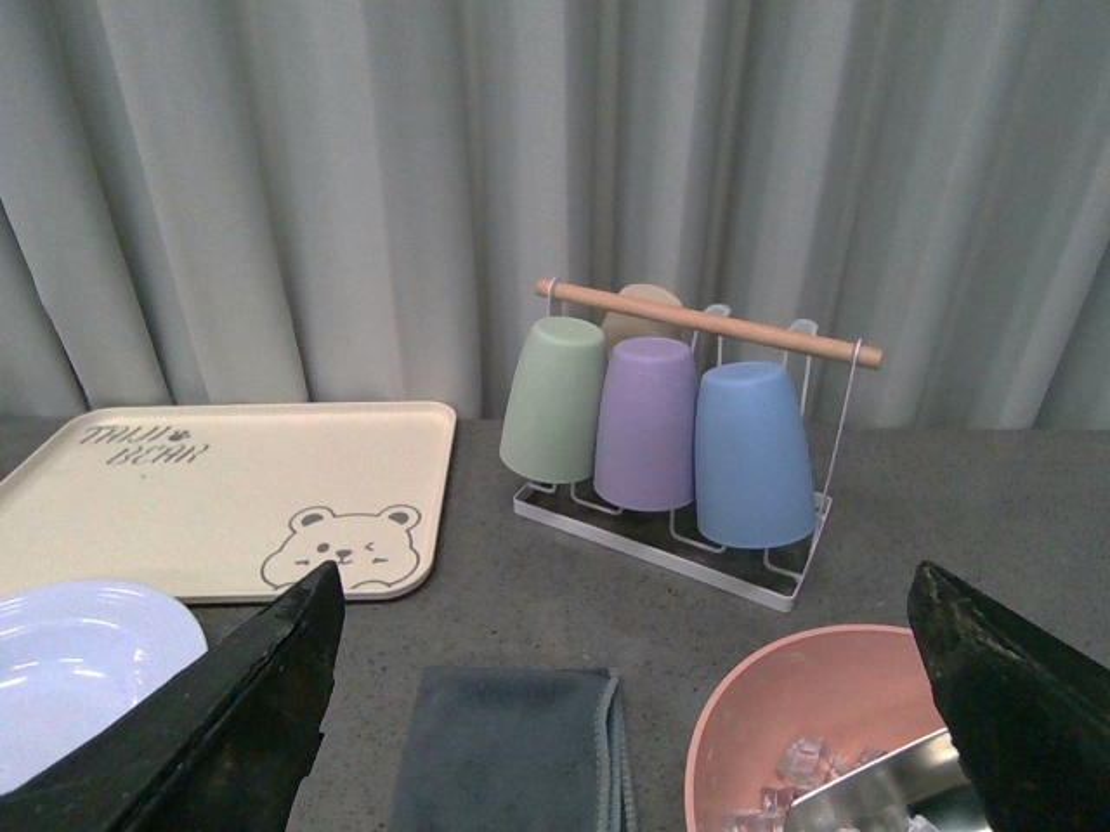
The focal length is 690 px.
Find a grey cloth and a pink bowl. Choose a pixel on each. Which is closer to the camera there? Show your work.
Grey cloth: pixel (514, 746), depth ≈ 38.1 cm
Pink bowl: pixel (817, 728), depth ≈ 34.6 cm
Depths: 34.6 < 38.1
Closer to the camera: pink bowl
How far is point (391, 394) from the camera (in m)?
0.715
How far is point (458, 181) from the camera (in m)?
0.614
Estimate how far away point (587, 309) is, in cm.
56.1
